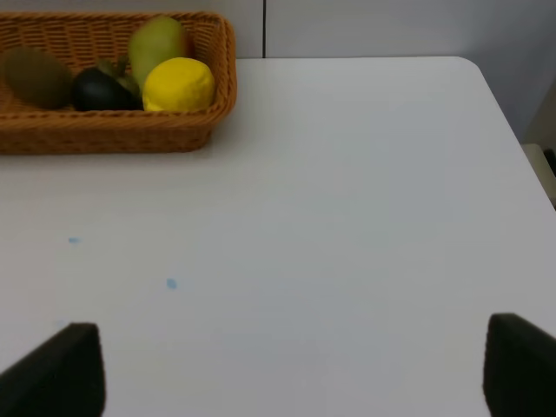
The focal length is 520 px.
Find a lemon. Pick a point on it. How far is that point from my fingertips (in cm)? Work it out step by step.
Where the fingertips would meet: at (298, 346), depth ≈ 12.0 cm
Lemon: at (180, 84), depth ≈ 50.7 cm
Forward = object depth − fingertip depth = 50.7 − 12.0 = 38.7 cm
Right of the fingertips ≈ -9.9 cm
Down from the fingertips ≈ -15.4 cm
Straight-line distance = √(forward² + right² + down²) = √(38.7² + (-9.9)² + (-15.4)²) = 42.8 cm
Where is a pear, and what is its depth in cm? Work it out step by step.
Position in the image: (159, 41)
Edge pixels: (131, 65), (182, 26)
Size in the image = √((182 − 131)² + (65 − 26)²) = 64 px
Real size ≈ 6.9 cm
Distance from the camera = focal length × real size ÷ size in the image = 520 × 6.9 ÷ 64 = 56.1 cm
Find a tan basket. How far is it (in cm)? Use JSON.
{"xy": [78, 38], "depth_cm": 60.8}
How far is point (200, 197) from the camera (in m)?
0.50
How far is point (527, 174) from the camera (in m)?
0.54
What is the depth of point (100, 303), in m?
0.42
